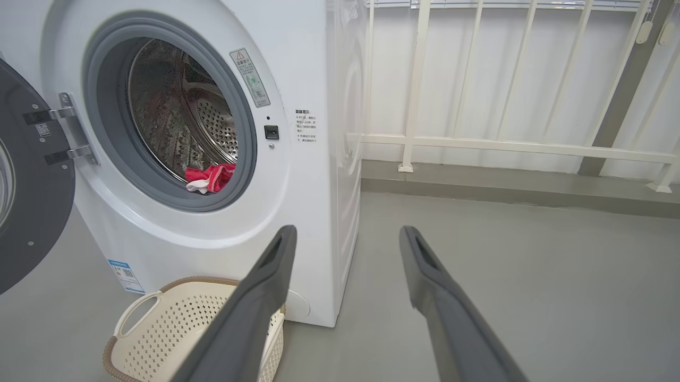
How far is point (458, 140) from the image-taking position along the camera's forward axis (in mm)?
1110

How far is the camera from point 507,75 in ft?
3.38

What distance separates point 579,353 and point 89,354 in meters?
1.06

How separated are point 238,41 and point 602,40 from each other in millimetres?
1340

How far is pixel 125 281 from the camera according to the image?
2.173 ft

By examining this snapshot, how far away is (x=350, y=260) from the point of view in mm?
734

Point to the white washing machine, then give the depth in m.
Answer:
[313,175], 0.409 m

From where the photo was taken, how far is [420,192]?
112.7 cm

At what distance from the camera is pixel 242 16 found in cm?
32.5

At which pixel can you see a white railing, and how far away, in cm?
(505,144), 108.6 cm

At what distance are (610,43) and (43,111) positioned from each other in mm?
1694

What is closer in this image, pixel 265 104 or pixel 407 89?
pixel 265 104

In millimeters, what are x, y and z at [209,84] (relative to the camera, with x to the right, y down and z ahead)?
(-356, -294, 721)

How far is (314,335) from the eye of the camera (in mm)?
580

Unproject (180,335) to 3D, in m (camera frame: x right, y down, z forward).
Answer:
(-0.349, 0.329, 0.571)

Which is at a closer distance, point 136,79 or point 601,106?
point 136,79

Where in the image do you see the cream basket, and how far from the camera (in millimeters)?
(185, 329), 580 millimeters

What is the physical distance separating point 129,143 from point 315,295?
19.46 inches

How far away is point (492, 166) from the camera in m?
1.23

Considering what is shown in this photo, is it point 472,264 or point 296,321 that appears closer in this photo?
point 296,321
